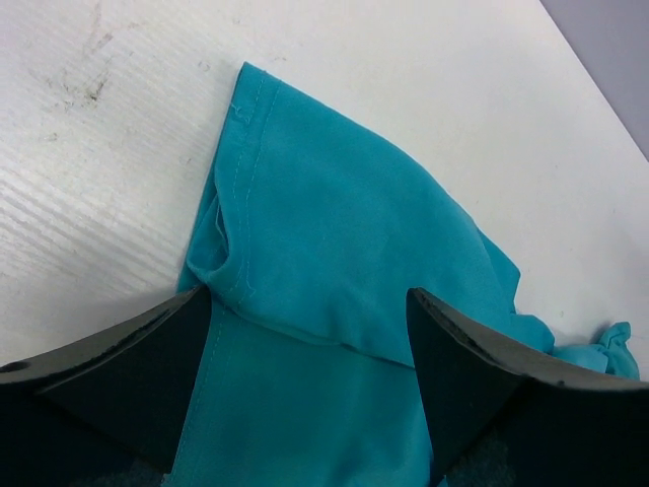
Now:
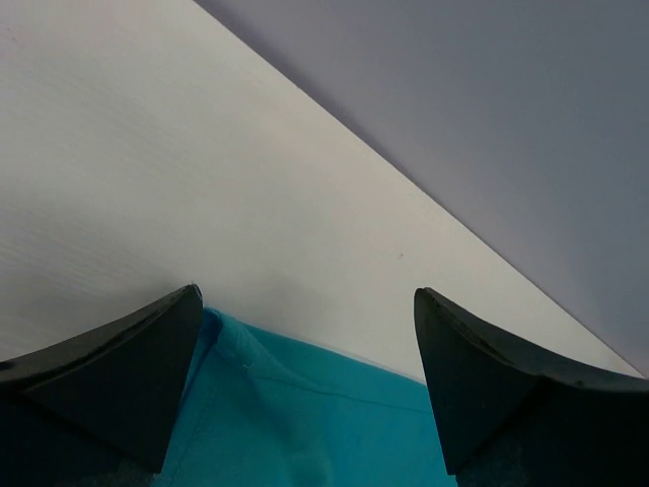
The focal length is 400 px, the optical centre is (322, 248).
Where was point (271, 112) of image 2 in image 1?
out of view
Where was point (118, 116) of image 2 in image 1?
out of view
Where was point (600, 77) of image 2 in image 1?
out of view
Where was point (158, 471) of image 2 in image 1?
on the gripper
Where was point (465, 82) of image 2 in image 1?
out of view
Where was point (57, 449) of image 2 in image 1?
on the gripper
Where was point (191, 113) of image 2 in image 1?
out of view
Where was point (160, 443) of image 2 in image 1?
on the gripper
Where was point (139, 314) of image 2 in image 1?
on the gripper
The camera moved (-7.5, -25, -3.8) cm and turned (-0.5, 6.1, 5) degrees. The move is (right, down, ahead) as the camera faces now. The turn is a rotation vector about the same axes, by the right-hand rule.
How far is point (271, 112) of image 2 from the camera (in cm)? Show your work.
Match in image 1: out of view, so can't triangulate
Depth ≈ 21.7 cm
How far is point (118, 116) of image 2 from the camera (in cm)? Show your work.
Match in image 1: out of view, so can't triangulate
Depth ≈ 17.0 cm
